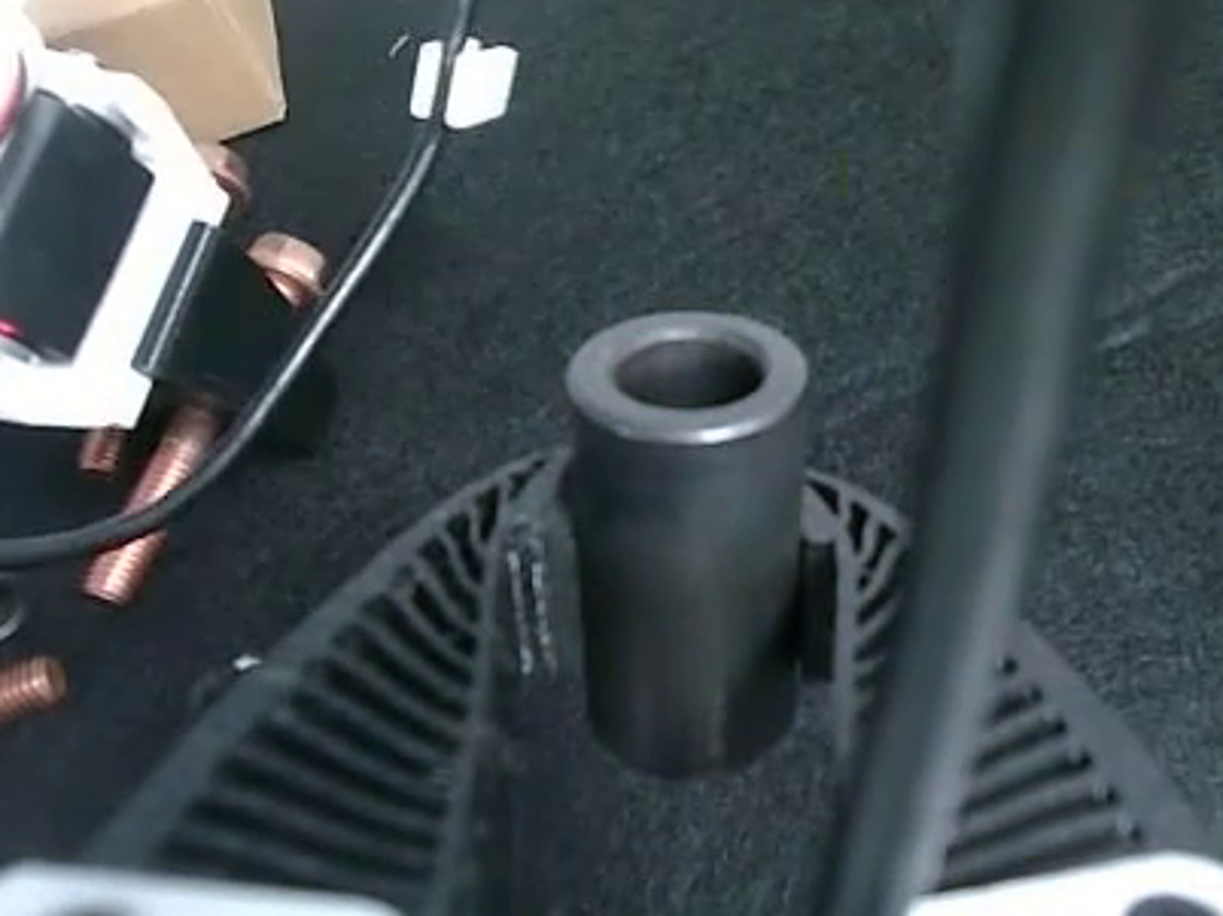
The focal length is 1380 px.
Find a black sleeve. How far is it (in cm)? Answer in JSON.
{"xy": [689, 479], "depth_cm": 10.3}
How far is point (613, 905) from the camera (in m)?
0.20
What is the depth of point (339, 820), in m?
0.08
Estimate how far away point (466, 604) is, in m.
0.10
